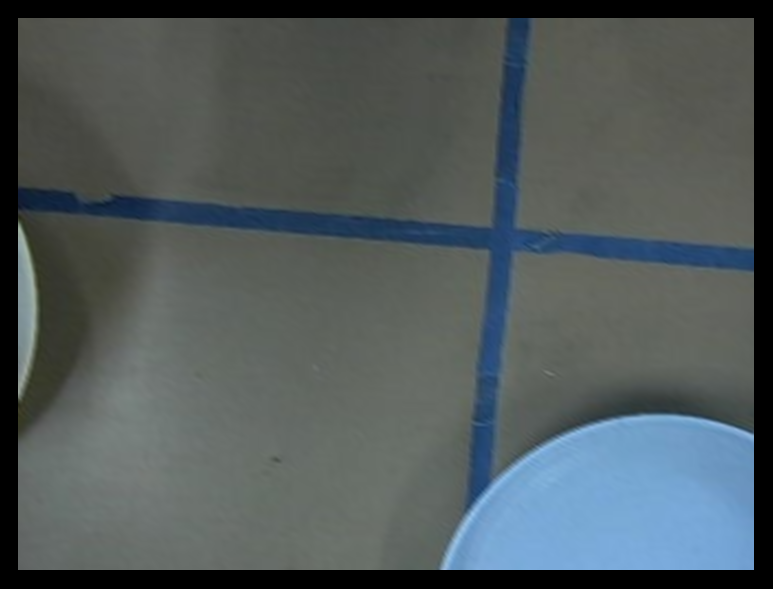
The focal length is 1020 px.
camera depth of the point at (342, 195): 18 inches.
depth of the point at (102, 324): 19 inches.
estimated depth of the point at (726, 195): 17 inches.
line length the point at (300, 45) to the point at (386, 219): 3 inches.
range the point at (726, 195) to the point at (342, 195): 7 inches.
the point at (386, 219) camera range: 18 inches.
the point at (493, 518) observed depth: 18 inches.
